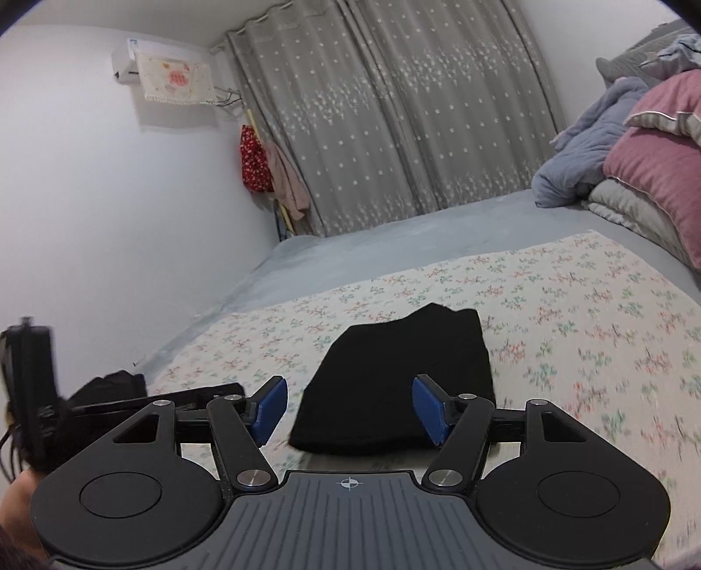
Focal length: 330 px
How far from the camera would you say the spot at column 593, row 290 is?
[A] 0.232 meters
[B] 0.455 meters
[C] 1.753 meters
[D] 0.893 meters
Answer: B
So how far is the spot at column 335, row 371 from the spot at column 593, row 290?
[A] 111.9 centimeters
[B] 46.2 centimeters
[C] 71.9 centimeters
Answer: B
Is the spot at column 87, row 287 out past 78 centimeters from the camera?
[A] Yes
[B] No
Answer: A
